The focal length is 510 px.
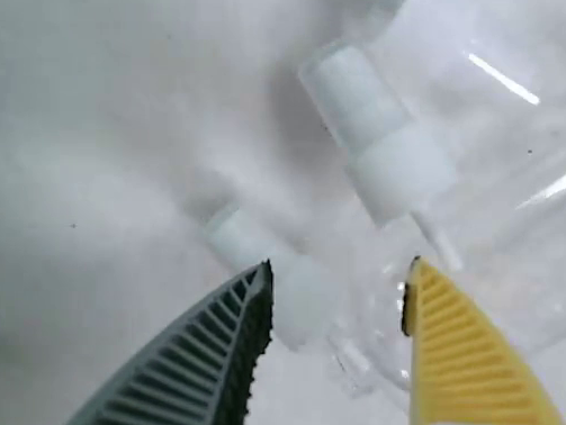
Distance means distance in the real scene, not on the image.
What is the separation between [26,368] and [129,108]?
0.360 ft

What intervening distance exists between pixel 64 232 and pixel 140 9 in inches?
2.94

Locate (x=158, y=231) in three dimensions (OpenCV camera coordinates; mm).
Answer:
(-40, 6, 168)

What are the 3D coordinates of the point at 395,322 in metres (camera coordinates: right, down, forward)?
(0.040, 0.039, 0.178)

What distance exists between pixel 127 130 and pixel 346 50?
6.8 centimetres

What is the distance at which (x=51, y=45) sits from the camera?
143 mm

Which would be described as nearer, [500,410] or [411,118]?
[500,410]

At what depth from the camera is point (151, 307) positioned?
0.181 m

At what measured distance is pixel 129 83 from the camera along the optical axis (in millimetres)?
147

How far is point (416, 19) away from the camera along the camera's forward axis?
131 mm

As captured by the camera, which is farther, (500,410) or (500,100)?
(500,100)

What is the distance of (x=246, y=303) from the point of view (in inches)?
4.62

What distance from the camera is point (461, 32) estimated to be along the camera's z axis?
0.134m

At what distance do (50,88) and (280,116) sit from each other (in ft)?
0.215

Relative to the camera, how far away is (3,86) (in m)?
0.148

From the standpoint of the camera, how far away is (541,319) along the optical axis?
0.177 metres

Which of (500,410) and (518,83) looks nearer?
(500,410)

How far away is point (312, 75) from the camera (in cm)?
13.8

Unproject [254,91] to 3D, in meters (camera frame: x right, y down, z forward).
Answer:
(-0.008, -0.035, 0.146)

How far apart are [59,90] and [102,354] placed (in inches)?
3.77

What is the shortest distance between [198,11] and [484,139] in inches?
3.51
